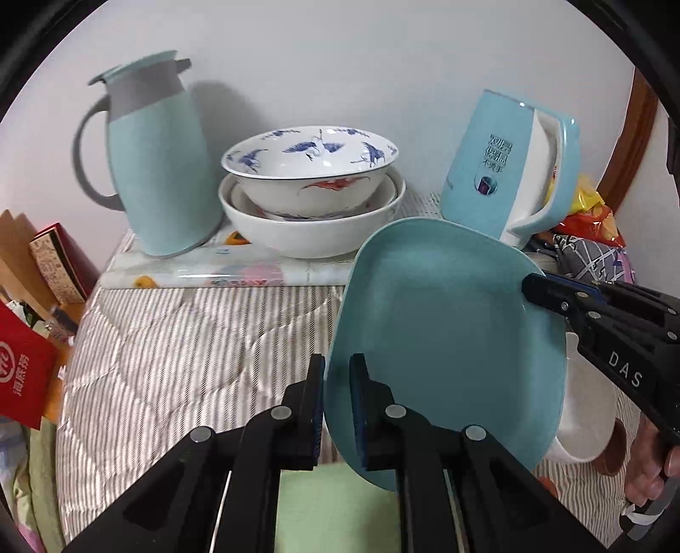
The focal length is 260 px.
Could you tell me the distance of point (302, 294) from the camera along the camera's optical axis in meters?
0.254

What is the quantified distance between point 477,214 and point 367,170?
16.7 centimetres

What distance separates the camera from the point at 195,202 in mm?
254

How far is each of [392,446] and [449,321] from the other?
0.094 meters

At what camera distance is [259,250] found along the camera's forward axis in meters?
0.268

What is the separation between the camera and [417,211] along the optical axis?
1.134 ft

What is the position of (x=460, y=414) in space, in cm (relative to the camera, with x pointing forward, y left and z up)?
(12.1, -6.8, -6.5)

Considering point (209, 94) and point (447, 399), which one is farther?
point (209, 94)

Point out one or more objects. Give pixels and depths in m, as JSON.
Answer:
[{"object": "blue kettle", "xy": [502, 169], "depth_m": 0.222}, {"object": "teal jug", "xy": [157, 169], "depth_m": 0.196}, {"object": "crane-painted bowl", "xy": [310, 166], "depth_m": 0.309}, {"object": "larger white bowl", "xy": [306, 229], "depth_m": 0.198}, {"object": "striped cloth", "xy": [178, 353], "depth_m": 0.210}, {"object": "teal plate", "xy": [442, 335], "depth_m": 0.139}]

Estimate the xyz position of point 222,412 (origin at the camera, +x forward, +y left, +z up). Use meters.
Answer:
(0.185, 0.094, -0.096)

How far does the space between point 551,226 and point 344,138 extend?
0.869 ft

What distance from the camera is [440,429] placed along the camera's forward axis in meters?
0.073

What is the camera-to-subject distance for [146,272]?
0.783ft

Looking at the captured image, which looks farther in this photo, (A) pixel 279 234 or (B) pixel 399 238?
(A) pixel 279 234

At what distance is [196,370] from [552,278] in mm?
284

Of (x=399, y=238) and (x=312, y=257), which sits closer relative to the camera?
(x=399, y=238)

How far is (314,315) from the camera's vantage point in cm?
24.2

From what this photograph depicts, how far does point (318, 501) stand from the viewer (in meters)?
0.137
